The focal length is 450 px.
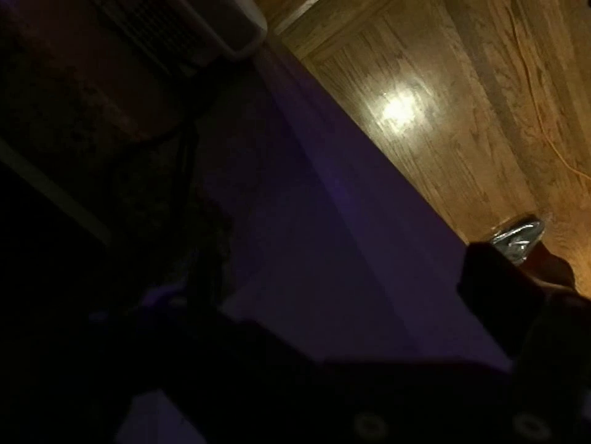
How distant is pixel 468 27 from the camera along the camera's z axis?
5.013ft

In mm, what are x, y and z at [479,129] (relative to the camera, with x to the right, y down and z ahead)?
(688, -347, 1765)

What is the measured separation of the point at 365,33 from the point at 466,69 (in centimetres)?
40.6

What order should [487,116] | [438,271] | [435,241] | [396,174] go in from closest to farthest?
[438,271] → [435,241] → [396,174] → [487,116]

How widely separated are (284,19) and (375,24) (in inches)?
11.65

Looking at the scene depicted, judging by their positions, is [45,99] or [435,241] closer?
[435,241]

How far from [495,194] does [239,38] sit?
1.466 meters

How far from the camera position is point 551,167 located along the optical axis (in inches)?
77.19

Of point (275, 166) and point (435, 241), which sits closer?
point (435, 241)

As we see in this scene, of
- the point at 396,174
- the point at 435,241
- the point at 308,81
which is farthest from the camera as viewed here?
the point at 308,81

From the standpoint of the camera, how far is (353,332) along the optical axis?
1.211 ft

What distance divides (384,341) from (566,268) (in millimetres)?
2169

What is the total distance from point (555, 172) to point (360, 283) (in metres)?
1.911

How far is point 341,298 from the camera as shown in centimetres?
39.8

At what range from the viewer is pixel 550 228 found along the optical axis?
2.181m

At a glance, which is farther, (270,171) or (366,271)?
(270,171)

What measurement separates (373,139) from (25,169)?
4.613 feet

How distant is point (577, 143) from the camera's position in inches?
75.48

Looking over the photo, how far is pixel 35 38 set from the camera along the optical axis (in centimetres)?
41.2

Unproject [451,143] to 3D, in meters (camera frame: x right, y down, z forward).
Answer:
(0.590, -0.297, 1.775)

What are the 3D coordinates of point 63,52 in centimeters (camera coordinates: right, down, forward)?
(-23.4, -17.1, 44.0)

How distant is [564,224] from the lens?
2.192 meters

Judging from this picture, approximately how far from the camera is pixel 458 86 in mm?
1642
